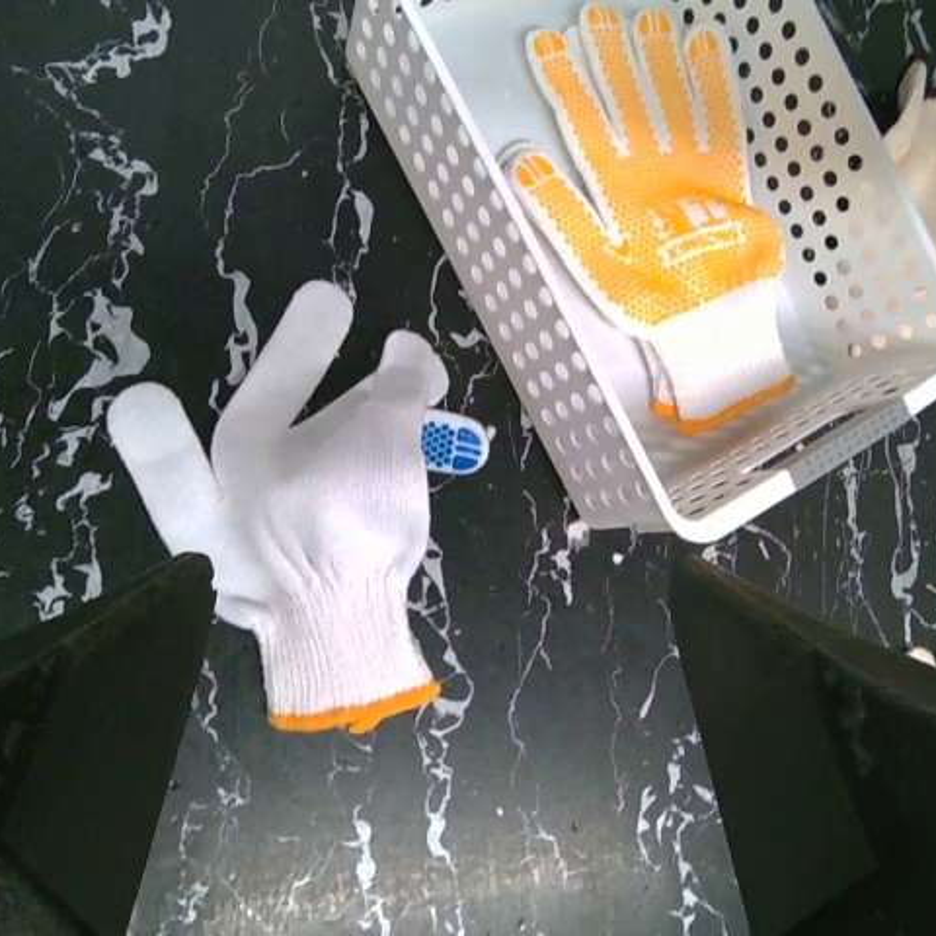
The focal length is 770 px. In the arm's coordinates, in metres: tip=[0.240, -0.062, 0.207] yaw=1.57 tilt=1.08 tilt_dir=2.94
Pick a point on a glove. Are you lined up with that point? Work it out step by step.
Glove: pixel (667, 244)
Spot straight below the gripper: (299, 591)
Offset right in the image ≈ 0.180 m
Offset up in the image ≈ 0.177 m
Image right, in the arm's axes = (cos(yaw), sin(yaw)) = (cos(1.57), sin(1.57)) = (0.001, 1.000)
Image up, in the arm's axes = (-sin(yaw), cos(yaw)) = (-1.000, 0.001)
Move = offset right * image right + offset up * image up = 0.180 * (0.001, 1.000) + 0.177 * (-1.000, 0.001) = (-0.177, 0.180) m
Goal = tip + move = (0.240, -0.062) + (-0.177, 0.180) = (0.063, 0.118) m
Length of the move = sqrt((-0.177)^2 + 0.180^2) = 0.252 m
Lined up (within 0.02 m)? 0.252 >= 0.02, so no
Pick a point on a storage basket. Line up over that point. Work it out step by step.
Storage basket: pixel (880, 340)
Spot straight below the gripper: (299, 591)
Offset right in the image ≈ 0.304 m
Offset up in the image ≈ 0.137 m
Image right, in the arm's axes = (cos(yaw), sin(yaw)) = (cos(1.57), sin(1.57)) = (0.001, 1.000)
Image up, in the arm's axes = (-sin(yaw), cos(yaw)) = (-1.000, 0.001)
Move = offset right * image right + offset up * image up = 0.304 * (0.001, 1.000) + 0.137 * (-1.000, 0.001) = (-0.137, 0.304) m
Goal = tip + move = (0.240, -0.062) + (-0.137, 0.304) = (0.103, 0.242) m
Length of the move = sqrt((-0.137)^2 + 0.304^2) = 0.333 m
Lined up before the move (within 0.02 m)? 0.333 >= 0.02, so no
